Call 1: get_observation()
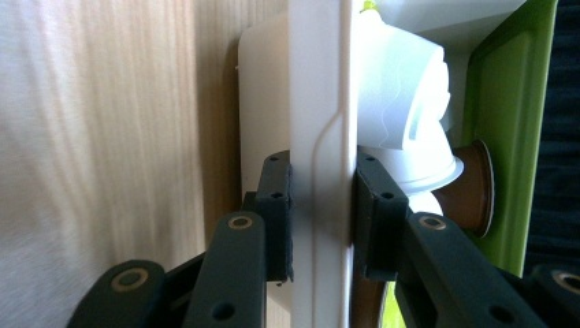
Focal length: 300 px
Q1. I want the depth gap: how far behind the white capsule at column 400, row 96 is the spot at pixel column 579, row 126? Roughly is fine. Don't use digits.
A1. one thousand three hundred fifty-seven millimetres

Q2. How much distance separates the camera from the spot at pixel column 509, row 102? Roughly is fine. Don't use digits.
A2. one hundred thirty-seven millimetres

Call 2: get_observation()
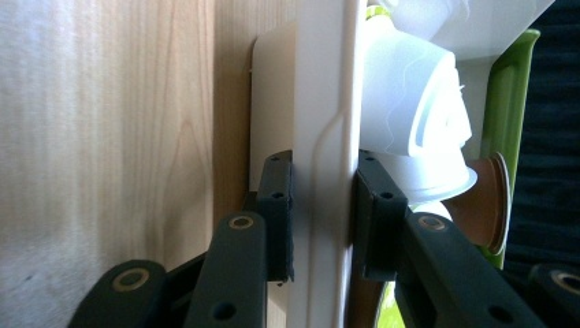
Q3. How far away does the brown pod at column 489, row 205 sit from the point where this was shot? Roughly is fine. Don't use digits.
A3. one hundred sixty-four millimetres

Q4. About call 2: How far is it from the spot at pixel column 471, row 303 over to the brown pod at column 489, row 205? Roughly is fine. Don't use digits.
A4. one hundred forty-two millimetres

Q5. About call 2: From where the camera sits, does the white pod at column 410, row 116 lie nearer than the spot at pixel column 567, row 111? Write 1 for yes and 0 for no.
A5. 1

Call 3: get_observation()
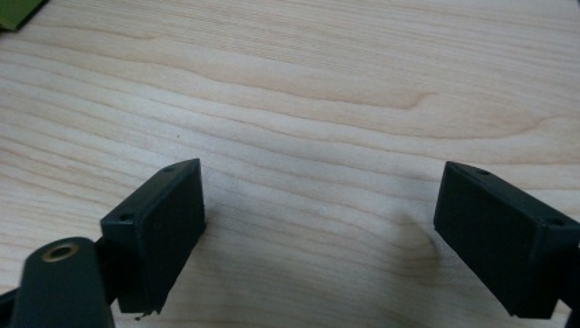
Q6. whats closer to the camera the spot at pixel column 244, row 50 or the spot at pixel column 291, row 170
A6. the spot at pixel column 291, row 170

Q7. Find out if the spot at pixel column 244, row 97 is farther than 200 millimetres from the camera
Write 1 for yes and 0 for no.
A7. 0

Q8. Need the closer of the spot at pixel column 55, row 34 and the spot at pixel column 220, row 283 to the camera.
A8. the spot at pixel column 220, row 283

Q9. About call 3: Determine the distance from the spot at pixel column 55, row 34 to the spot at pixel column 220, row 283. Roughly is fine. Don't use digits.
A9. one hundred forty-three millimetres

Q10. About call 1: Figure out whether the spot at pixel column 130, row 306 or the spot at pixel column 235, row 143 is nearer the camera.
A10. the spot at pixel column 130, row 306

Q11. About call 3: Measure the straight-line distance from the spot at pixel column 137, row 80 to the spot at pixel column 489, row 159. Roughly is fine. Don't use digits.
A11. one hundred fifty-three millimetres

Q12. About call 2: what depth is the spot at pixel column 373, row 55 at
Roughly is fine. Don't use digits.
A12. ninety-eight millimetres

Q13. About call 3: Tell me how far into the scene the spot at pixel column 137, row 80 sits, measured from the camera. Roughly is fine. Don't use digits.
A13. one hundred thirty-one millimetres

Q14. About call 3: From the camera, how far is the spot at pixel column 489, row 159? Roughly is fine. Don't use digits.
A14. one hundred twenty-one millimetres

